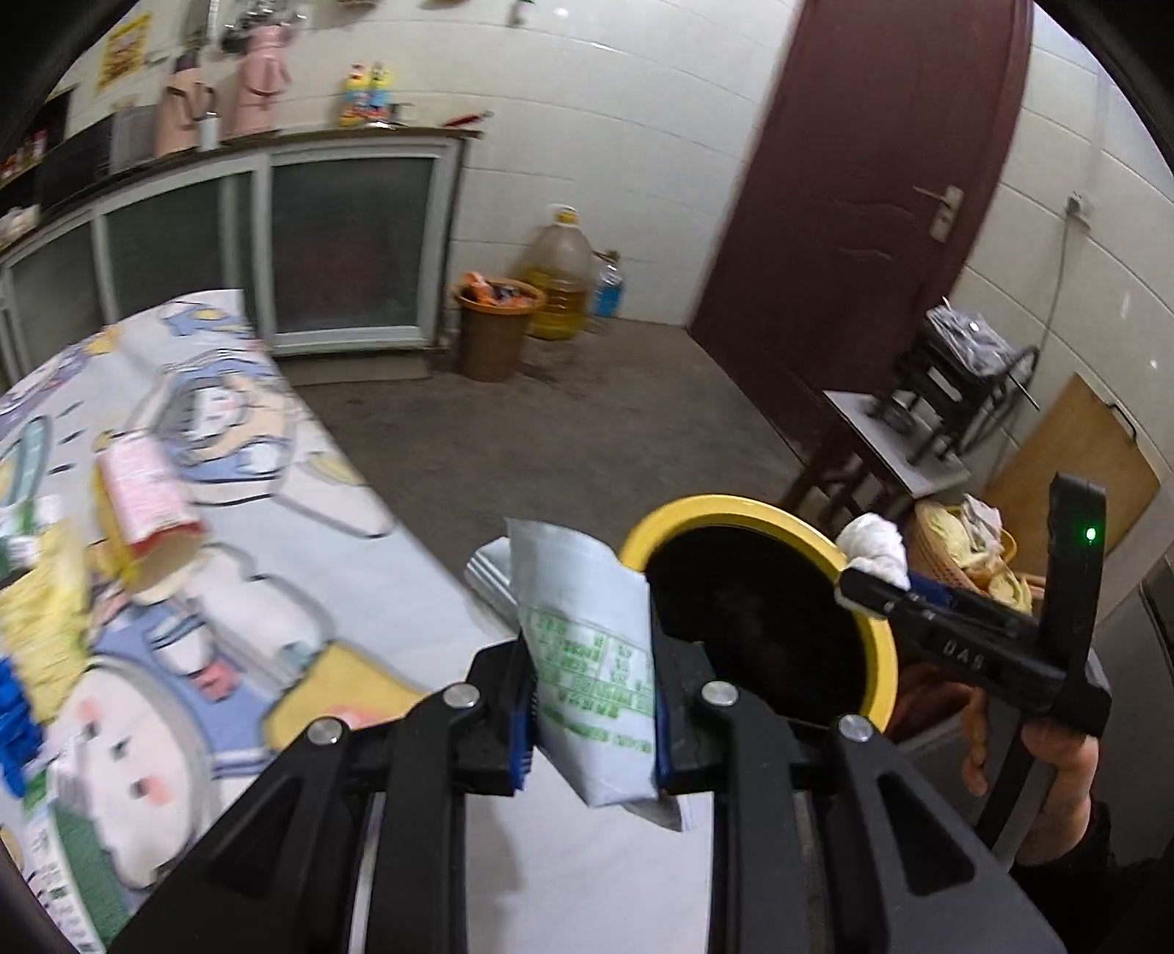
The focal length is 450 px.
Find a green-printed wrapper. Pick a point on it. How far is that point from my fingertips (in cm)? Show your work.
Where the fingertips would meet: at (585, 617), depth ≈ 13.1 cm
Green-printed wrapper: at (588, 646), depth ≈ 8.4 cm
Ahead = object depth - fingertip depth = 8.4 - 13.1 = -4.7 cm
Right of the fingertips ≈ 0.1 cm
Down from the fingertips ≈ -0.6 cm
Straight-line distance = √(ahead² + right² + down²) = √((-4.7)² + 0.1² + (-0.6)²) = 4.7 cm
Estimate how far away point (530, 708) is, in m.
0.085
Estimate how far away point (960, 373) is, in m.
0.626
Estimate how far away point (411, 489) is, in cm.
97.0
